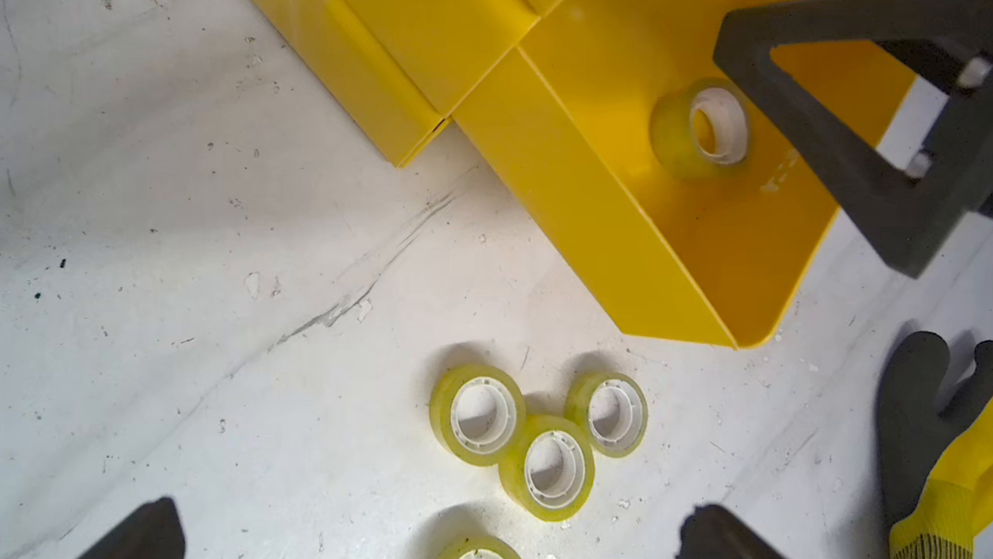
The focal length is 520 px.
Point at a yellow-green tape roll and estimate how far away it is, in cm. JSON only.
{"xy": [477, 407], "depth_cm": 28.0}
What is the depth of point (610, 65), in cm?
23.7
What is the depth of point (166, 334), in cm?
23.8
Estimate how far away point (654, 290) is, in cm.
18.5
